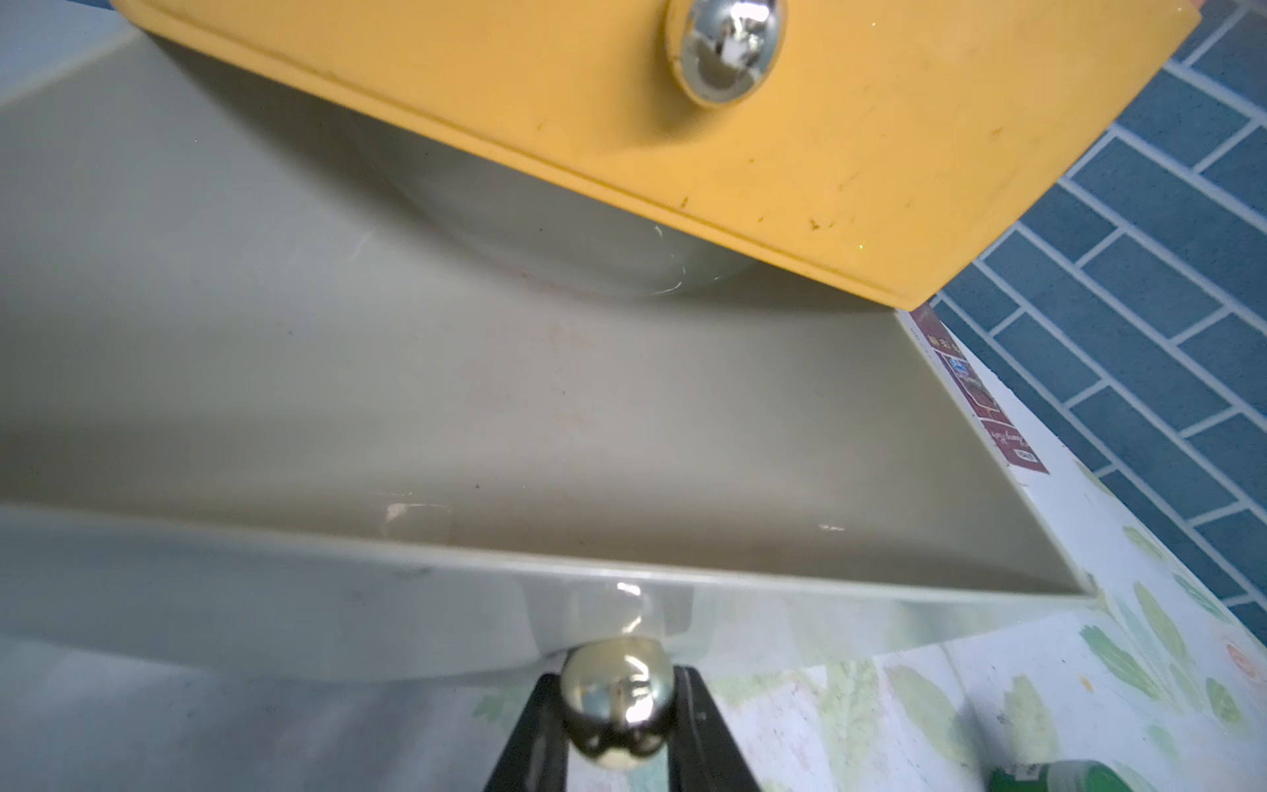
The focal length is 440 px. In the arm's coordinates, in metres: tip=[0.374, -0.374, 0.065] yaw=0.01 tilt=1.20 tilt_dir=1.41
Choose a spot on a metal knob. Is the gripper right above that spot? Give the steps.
Metal knob: at (723, 37)
Where the gripper would land: (619, 675)
Gap right in the picture ≈ -0.016 m (measured in the arm's xy plane; from this camera angle, the point appears right of the landing spot)
Gap up in the picture ≈ 0.077 m
Picture right, in the arm's axes = (cos(yaw), sin(yaw)) = (cos(0.01), sin(0.01)) = (1.000, 0.010)
Picture up, in the arm's axes = (-sin(yaw), cos(yaw)) = (-0.010, 1.000)
Move = gap right * picture right + gap up * picture up = -0.016 * (1.000, 0.010) + 0.077 * (-0.010, 1.000) = (-0.017, 0.077) m
Goal = tip + move = (0.374, -0.374) + (-0.017, 0.077) = (0.357, -0.297) m
Distance to move = sqrt((-0.017)^2 + 0.077^2) = 0.079 m
Lined up (within 0.02 m)? 0.079 >= 0.02, so no
